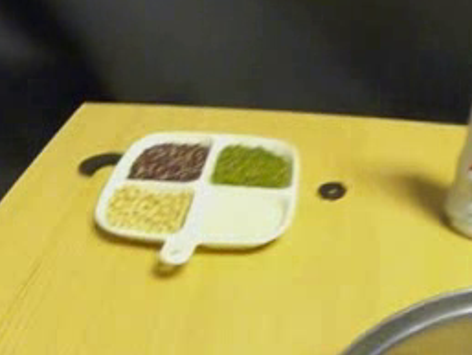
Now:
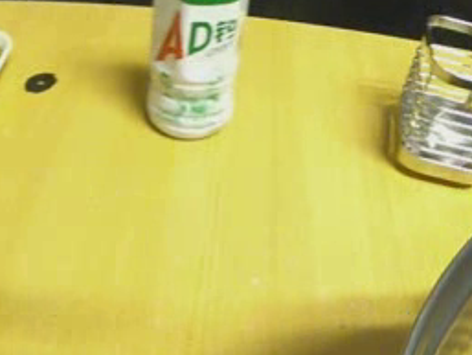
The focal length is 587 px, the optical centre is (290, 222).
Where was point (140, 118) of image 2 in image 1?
[439, 222]
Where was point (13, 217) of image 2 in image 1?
[367, 315]
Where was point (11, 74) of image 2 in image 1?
[307, 181]
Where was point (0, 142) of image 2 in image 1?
[321, 245]
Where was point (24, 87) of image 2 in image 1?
[319, 194]
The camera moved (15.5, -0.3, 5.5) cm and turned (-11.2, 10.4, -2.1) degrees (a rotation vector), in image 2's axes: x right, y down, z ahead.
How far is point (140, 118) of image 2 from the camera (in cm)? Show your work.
Same point in image 1: (439, 222)
Lens distortion: too large to triangulate
Depth ≈ 43.6 cm
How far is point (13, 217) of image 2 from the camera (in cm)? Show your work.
Same point in image 1: (367, 315)
Lens distortion: too large to triangulate
Depth ≈ 34.5 cm
